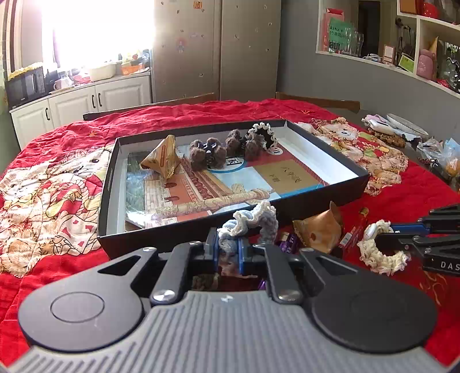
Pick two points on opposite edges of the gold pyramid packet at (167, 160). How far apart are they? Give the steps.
True size ~ 4.0 cm
Edge pixels: (154, 148), (176, 168)
Apparent size = sqrt((176 - 154)**2 + (168 - 148)**2) = 30 px
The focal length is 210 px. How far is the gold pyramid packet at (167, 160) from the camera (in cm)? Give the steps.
Distance = focal length * true size / apparent size = 210 * 4.0 / 30 = 28.0 cm
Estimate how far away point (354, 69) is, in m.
0.925
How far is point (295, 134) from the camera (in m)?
0.390
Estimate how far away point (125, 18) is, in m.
1.421
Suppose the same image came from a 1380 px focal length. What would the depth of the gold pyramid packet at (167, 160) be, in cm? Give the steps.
Distance = focal length * true size / apparent size = 1380 * 4.0 / 30 = 184.0 cm
